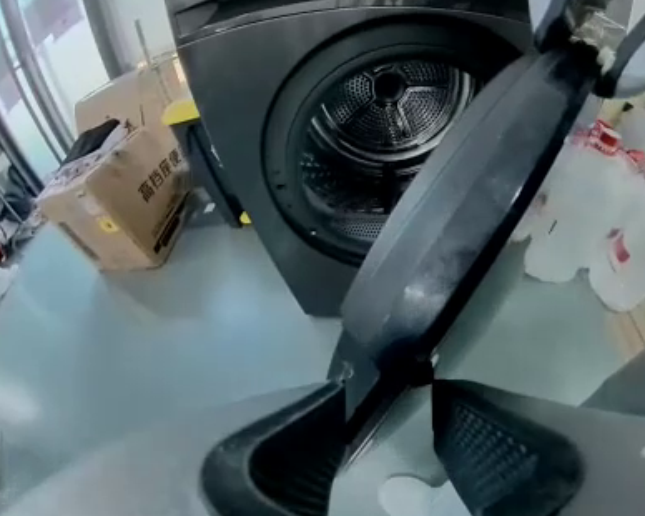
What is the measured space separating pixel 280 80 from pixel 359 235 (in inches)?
12.63

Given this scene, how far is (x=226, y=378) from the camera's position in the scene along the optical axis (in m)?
0.732

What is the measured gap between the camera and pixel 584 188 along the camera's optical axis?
0.418 m

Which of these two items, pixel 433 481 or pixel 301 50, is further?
pixel 433 481

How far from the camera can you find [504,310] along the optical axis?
644 mm

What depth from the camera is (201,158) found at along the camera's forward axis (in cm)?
91.4

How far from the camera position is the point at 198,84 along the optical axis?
29.6 cm

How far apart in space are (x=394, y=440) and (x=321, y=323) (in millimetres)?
396

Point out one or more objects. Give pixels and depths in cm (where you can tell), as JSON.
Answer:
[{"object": "dark grey washing machine", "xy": [275, 89], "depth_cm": 29.3}, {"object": "cardboard box", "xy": [123, 180]}]

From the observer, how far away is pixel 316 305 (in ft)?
2.336

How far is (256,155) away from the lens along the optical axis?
14.69 inches

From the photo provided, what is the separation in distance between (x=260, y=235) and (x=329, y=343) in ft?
1.311

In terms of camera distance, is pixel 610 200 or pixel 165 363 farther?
pixel 165 363

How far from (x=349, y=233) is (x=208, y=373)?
633mm

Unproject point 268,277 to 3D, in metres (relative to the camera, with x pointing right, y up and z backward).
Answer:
(-0.201, -0.070, -0.950)

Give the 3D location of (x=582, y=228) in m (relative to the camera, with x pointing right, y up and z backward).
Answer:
(0.726, 0.090, -0.471)

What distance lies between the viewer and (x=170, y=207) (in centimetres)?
115.8

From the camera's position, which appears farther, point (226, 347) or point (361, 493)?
point (226, 347)
